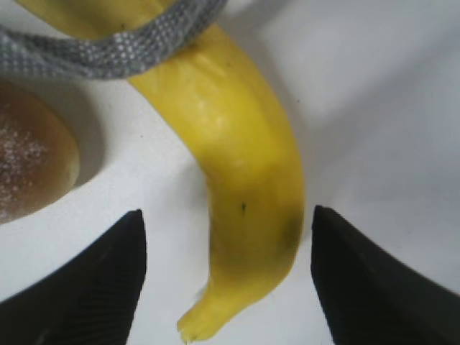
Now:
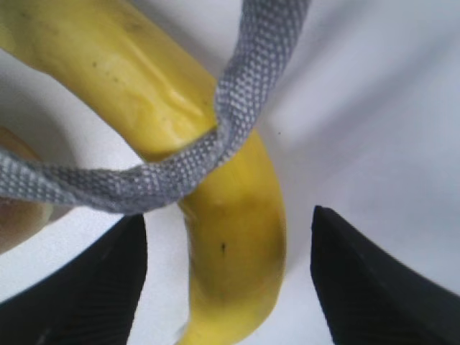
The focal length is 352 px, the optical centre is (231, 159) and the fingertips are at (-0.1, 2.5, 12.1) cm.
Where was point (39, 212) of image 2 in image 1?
[67, 174]
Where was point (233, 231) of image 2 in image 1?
[253, 192]
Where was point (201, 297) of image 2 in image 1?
[221, 257]
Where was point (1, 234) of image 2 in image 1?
[32, 192]
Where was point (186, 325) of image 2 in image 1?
[206, 287]
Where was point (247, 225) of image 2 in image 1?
[267, 187]
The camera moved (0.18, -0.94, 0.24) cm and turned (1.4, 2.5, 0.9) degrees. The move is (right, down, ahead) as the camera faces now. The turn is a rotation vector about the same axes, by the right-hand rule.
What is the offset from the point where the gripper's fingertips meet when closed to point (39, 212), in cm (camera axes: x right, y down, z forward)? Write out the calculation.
In image 1: (67, 174)
Lens distortion: small
Corrected for the turn = (67, 174) rotated by (-1.4, -2.5, -0.9) degrees = (48, 186)
Disparity in y = 186 - 212 = -26 px
Pixels from centre = 186 - 159 = 27 px
Depth = (focal length × move down - pixels from centre × move ahead) / disparity = (352 × (-0.94) - 27 × 0.24) / (-26) = (-330.88 - 6.48) / (-26) = -337.36 / (-26) = 13.0 cm
Right of the camera = (x - centre x) × depth / focal length = (39 - 231) × 13.0 / 352 = -7.1 cm
Down from the camera = (y - centre y) × depth / focal length = (212 - 159) × 13.0 / 352 = 2.0 cm
From the fingertips = (right, down, depth) - fingertips = (-7.1, 2.0, 13.0) - (-0.1, 2.5, 12.1) = (-7.0, -0.5, 0.9) cm
Would closing now pinch that exact spot? no
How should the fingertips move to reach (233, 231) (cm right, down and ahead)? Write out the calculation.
In image 1: (253, 192)
Lens distortion: small
Corrected for the turn = (253, 192) rotated by (-1.4, -2.5, -0.9) degrees = (238, 200)
Disparity in y = 200 - 231 = -31 px
Pixels from centre = 200 - 159 = 41 px
Depth = (focal length × move down - pixels from centre × move ahead) / disparity = (352 × (-0.94) - 41 × 0.24) / (-31) = (-330.88 - 9.84) / (-31) = -340.72 / (-31) = 11.0 cm
Right of the camera = (x - centre x) × depth / focal length = (233 - 231) × 11.0 / 352 = 0.1 cm
Down from the camera = (y - centre y) × depth / focal length = (231 - 159) × 11.0 / 352 = 2.2 cm
From the fingertips = (right, down, depth) - fingertips = (0.1, 2.2, 11.0) - (-0.1, 2.5, 12.1) = (0.2, -0.3, -1.1) cm
Would closing now pinch that exact spot? yes
